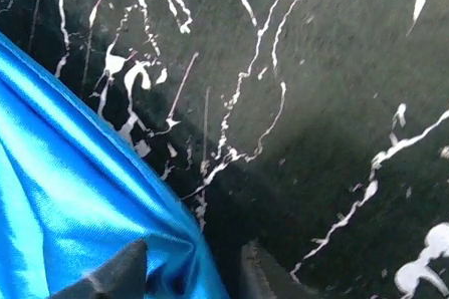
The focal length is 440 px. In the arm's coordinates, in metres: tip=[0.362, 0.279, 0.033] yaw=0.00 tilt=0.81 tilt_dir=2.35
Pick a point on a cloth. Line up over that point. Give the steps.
Cloth: pixel (33, 194)
Going straight down, the gripper lands at: (196, 247)
Error right in the picture ≈ -0.085 m
Error up in the picture ≈ 0.006 m
Picture right, in the arm's axes = (cos(yaw), sin(yaw)) = (cos(0.00), sin(0.00)) = (1.000, 0.000)
Picture up, in the arm's axes = (-sin(yaw), cos(yaw)) = (0.000, 1.000)
Move = error right × picture right + error up × picture up = -0.085 × (1.000, 0.000) + 0.006 × (0.000, 1.000) = (-0.085, 0.006) m
New position = tip + move = (0.362, 0.279) + (-0.085, 0.006) = (0.277, 0.285) m
Length of the move = √((-0.085)² + 0.006²) = 0.085 m
Lined up before moving (within 0.02 m)? 0.085 ≥ 0.02, so no
